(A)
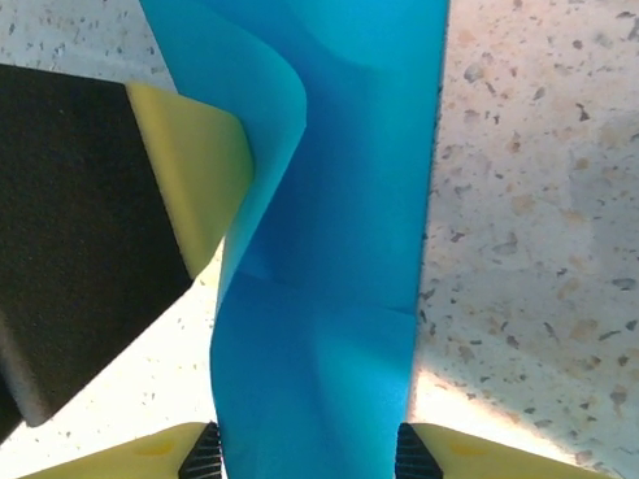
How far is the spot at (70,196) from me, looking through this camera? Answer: Roughly 0.077 metres
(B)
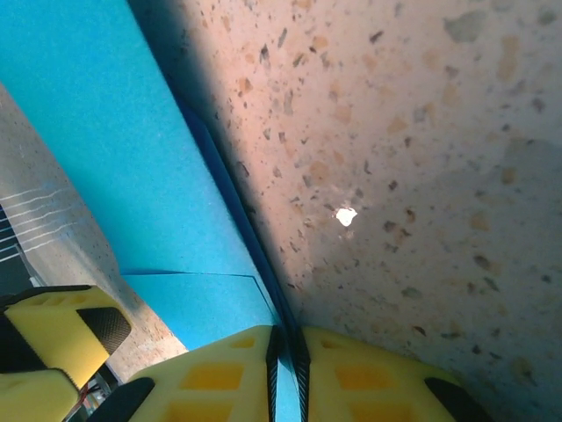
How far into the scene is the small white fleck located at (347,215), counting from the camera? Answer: Roughly 0.067 metres
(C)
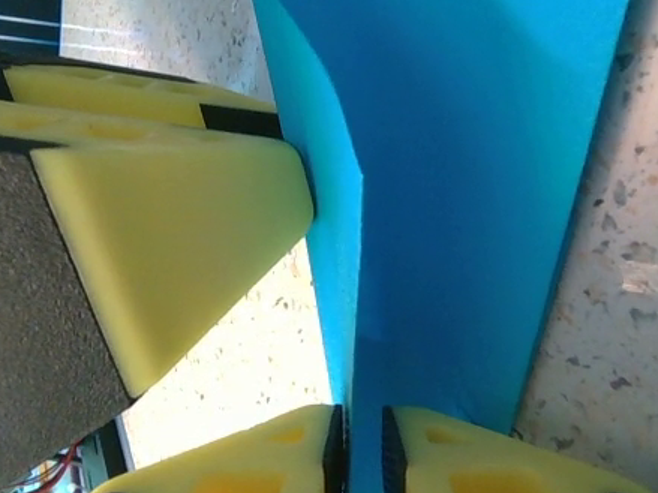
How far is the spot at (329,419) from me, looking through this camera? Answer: Roughly 0.084 metres
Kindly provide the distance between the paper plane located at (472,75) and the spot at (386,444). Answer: Roughly 0.055 metres
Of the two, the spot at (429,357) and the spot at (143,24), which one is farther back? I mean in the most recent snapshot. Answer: The spot at (143,24)
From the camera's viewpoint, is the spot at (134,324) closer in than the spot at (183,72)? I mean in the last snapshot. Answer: Yes
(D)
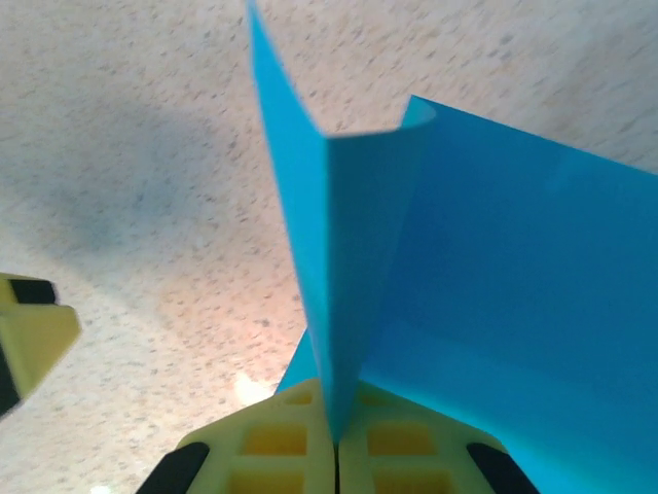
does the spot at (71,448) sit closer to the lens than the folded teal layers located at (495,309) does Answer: No
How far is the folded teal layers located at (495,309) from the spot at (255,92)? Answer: Roughly 0.197 metres
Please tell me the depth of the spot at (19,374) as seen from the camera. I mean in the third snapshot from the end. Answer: Roughly 0.122 metres
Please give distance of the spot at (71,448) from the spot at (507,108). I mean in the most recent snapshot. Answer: Roughly 0.382 metres
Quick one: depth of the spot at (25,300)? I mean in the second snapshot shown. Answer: Roughly 0.181 metres
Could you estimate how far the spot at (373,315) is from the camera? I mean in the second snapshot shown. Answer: Roughly 0.073 metres
